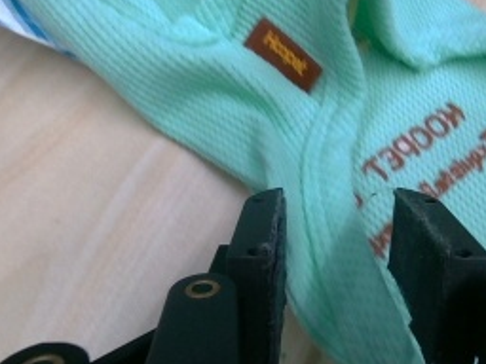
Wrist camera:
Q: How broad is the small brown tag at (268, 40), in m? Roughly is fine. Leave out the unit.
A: 0.01
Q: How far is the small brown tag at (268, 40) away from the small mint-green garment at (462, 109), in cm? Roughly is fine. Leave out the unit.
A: 8
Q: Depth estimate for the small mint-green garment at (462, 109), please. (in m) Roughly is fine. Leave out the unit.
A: 0.15
